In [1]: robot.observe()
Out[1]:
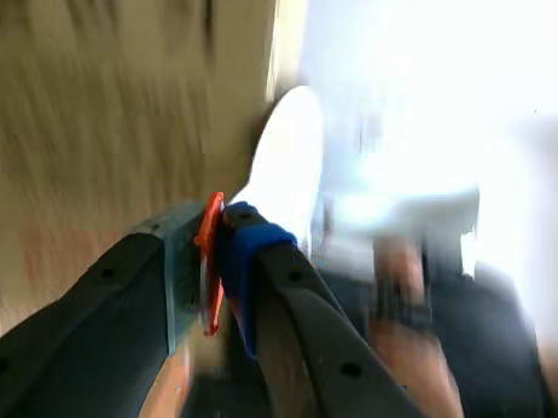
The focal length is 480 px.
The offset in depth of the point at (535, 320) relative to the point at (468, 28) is 0.65 metres.
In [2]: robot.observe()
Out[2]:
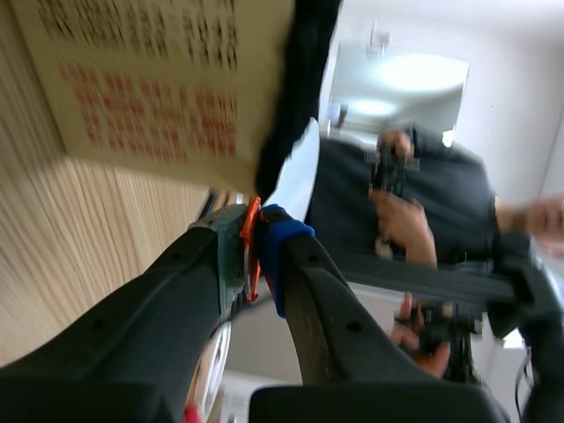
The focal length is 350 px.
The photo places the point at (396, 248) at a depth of 0.82 metres.
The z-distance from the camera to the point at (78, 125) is 0.15 metres.
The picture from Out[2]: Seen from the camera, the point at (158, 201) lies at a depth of 0.29 metres.
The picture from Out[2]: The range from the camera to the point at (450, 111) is 2.59 metres.
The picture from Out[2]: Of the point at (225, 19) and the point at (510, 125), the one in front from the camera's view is the point at (225, 19).
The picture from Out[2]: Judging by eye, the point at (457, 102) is 2.54 metres from the camera.
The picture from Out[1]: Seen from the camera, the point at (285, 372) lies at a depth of 0.08 metres.
